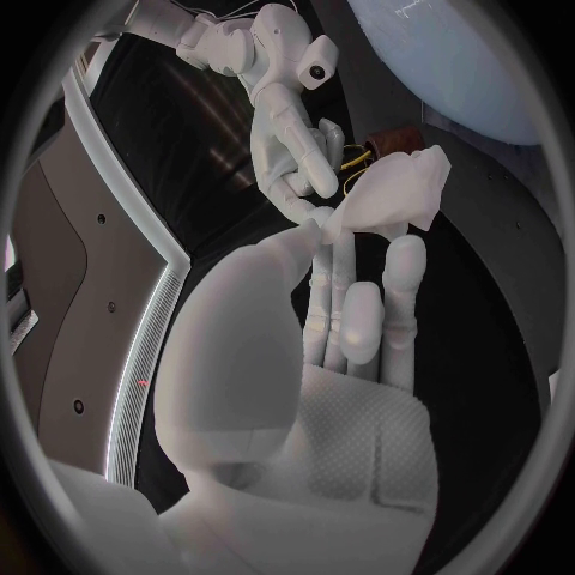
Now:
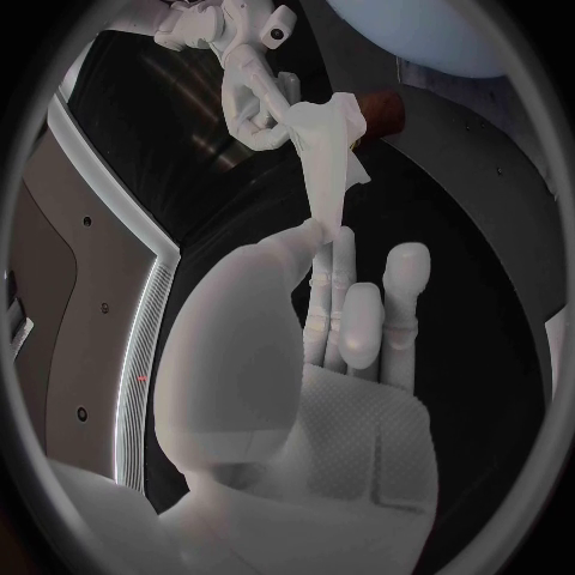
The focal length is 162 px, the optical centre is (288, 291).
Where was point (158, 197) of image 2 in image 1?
[173, 205]
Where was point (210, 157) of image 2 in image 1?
[227, 173]
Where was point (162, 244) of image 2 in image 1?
[173, 253]
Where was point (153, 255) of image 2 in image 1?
[164, 262]
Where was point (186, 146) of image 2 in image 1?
[204, 160]
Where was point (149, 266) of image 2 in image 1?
[159, 272]
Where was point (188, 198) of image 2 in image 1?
[203, 210]
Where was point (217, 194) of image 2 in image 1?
[231, 210]
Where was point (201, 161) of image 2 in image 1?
[218, 176]
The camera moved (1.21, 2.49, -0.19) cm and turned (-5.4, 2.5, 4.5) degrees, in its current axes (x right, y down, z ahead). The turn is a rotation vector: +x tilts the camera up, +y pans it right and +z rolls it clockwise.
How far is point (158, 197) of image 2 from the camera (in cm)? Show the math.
Match in image 1: (173, 205)
Lens distortion: too large to triangulate
Depth by eye ≈ 96.3 cm
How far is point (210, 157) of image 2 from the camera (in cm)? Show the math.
Match in image 1: (227, 173)
Lens distortion: too large to triangulate
Depth by eye ≈ 88.4 cm
